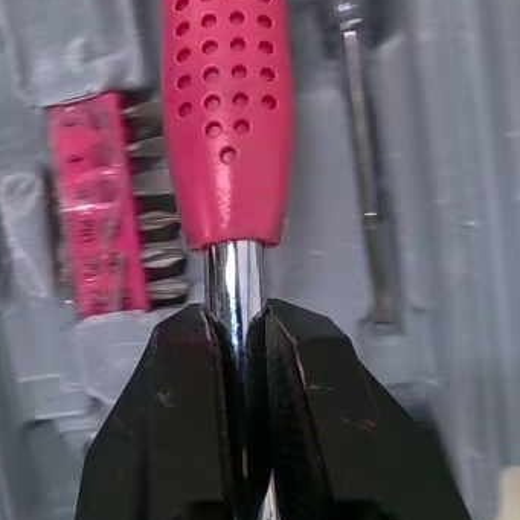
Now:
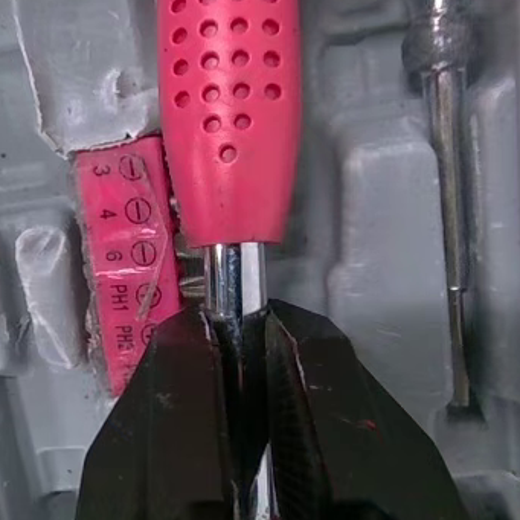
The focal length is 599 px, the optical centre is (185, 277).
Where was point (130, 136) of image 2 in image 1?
[93, 92]
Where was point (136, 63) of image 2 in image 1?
[98, 32]
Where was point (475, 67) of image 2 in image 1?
[372, 27]
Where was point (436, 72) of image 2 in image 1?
[343, 31]
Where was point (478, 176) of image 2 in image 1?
[380, 114]
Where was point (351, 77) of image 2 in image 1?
hidden
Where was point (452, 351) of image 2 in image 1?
[369, 266]
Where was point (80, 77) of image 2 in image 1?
[51, 45]
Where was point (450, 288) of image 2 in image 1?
[365, 214]
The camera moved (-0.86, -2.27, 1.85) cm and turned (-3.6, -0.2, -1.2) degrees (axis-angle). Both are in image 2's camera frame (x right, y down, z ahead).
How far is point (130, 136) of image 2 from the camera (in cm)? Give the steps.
Match in image 1: (93, 92)
Lens distortion: small
Corrected for the turn = (93, 92) rotated by (3.6, 0.2, 1.2) degrees = (98, 48)
Shift in y = 48 − 136 = -88 px
Pixels from centre = 48 − 277 = -229 px
Depth = (focal length × move down − pixels from centre × move ahead) ÷ shift = (599 × (-2.27) − (-229) × 1.85) ÷ (-88) = (-1359.73 − (-423.65)) ÷ (-88) = -936.08 ÷ (-88) = 10.6 cm
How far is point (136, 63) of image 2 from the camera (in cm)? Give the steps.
Match in image 1: (98, 32)
Lens distortion: small
Corrected for the turn = (98, 32) rotated by (3.6, 0.2, 1.2) degrees = (103, -15)
Shift in y = -15 − 63 = -78 px
Pixels from centre = -15 − 277 = -292 px
Depth = (focal length × move down − pixels from centre × move ahead) ÷ shift = (599 × (-2.27) − (-292) × 1.85) ÷ (-78) = (-1359.73 − (-540.2)) ÷ (-78) = -819.53 ÷ (-78) = 10.5 cm
